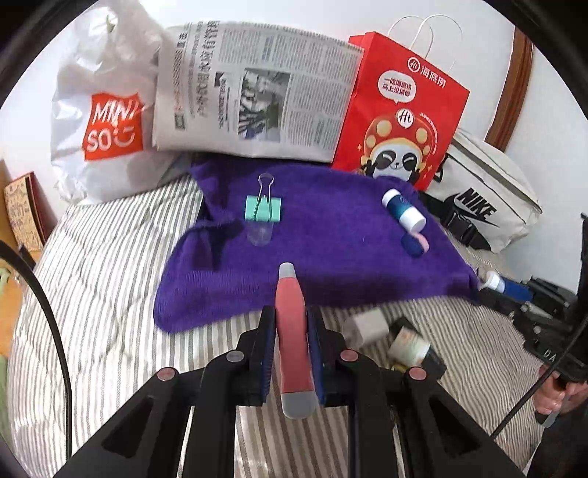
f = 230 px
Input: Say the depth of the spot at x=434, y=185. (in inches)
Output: 15.3 inches
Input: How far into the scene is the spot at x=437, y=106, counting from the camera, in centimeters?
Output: 26.5 centimeters
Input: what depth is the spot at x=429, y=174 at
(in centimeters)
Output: 37.0 centimeters
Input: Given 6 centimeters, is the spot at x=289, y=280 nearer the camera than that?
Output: No
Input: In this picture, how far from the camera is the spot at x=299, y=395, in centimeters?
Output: 9.4 centimeters
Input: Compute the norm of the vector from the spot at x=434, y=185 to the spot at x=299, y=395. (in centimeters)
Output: 47.0 centimeters
